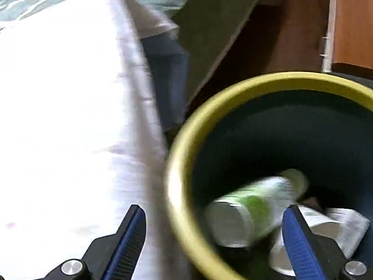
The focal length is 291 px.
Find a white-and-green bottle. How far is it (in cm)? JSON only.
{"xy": [253, 203], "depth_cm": 27.3}
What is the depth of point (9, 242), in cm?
14.8
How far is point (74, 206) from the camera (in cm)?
16.3
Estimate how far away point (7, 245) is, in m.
0.147
